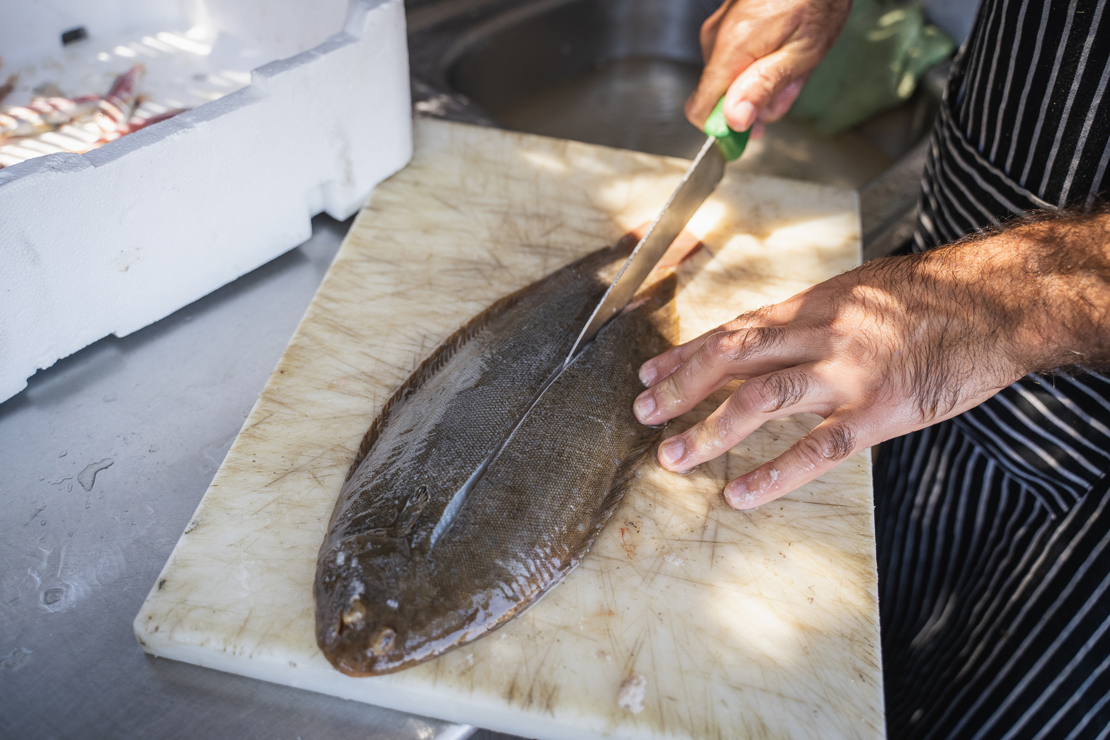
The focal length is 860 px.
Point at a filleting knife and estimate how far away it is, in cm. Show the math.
Position in the image: (669, 220)
Edge pixels: (569, 360), (729, 129)
Size in the image = sqrt((729 - 569)^2 + (360 - 129)^2) = 281 px
Physical size ≈ 16.0 cm
Distance from the camera = focal length * physical size / size in the image = 860 * 16.0 / 281 = 49.0 cm
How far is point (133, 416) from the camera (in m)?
0.418
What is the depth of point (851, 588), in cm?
38.9
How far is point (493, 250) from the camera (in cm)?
50.9
